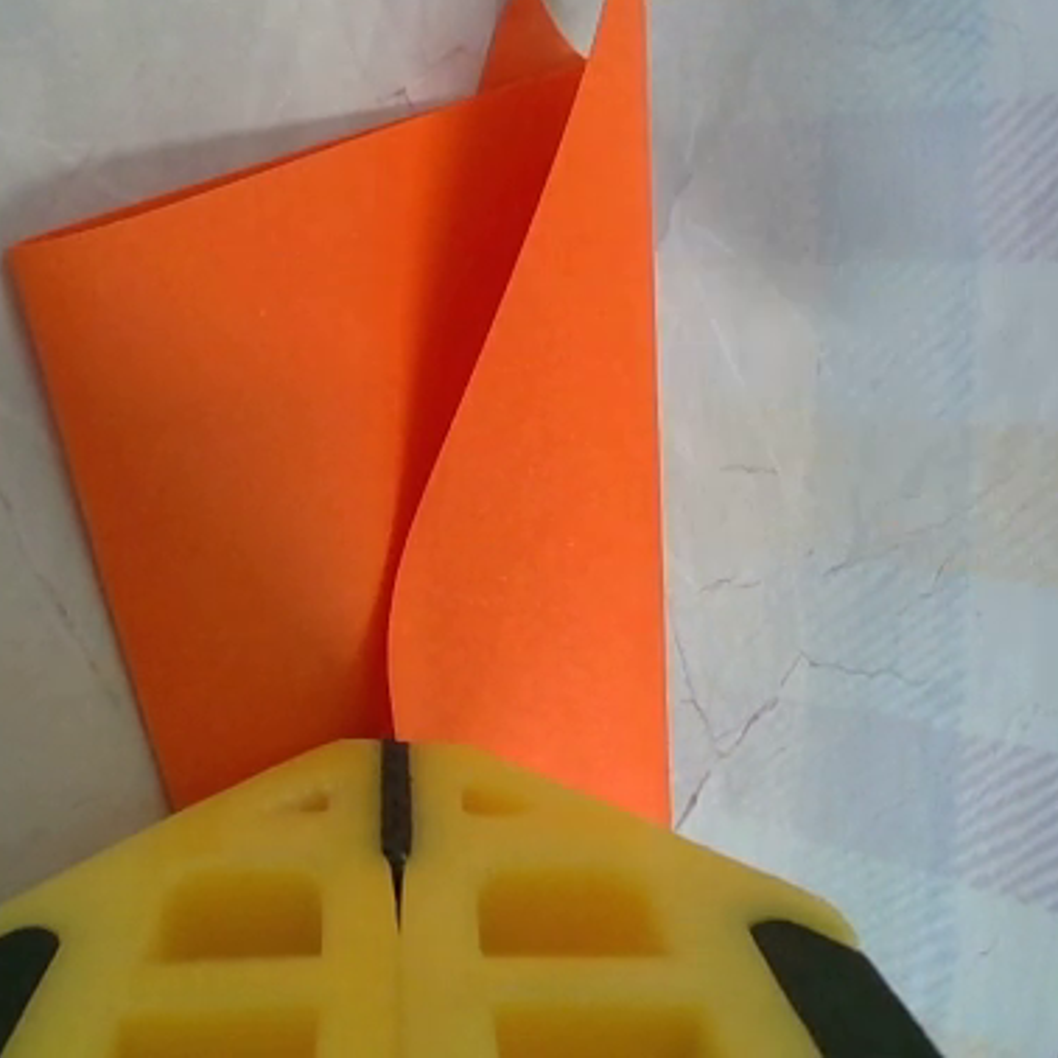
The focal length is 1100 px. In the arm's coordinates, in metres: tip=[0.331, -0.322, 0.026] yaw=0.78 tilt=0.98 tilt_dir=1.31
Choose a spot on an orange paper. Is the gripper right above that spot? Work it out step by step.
Orange paper: at (345, 370)
Where the gripper would land: (329, 785)
Offset right in the image ≈ -0.002 m
Offset up in the image ≈ 0.037 m
Image right, in the arm's axes = (cos(yaw), sin(yaw)) = (cos(0.78), sin(0.78)) = (0.711, 0.703)
Image up, in the arm's axes = (-sin(yaw), cos(yaw)) = (-0.703, 0.711)
Move = offset right · image right + offset up · image up = -0.002 · (0.711, 0.703) + 0.037 · (-0.703, 0.711) = (-0.027, 0.025) m
Goal = tip + move = (0.331, -0.322) + (-0.027, 0.025) = (0.304, -0.297) m
Distance to move = √((-0.027)² + 0.025²) = 0.037 m
Lined up (within 0.02 m)? 0.037 ≥ 0.02, so no
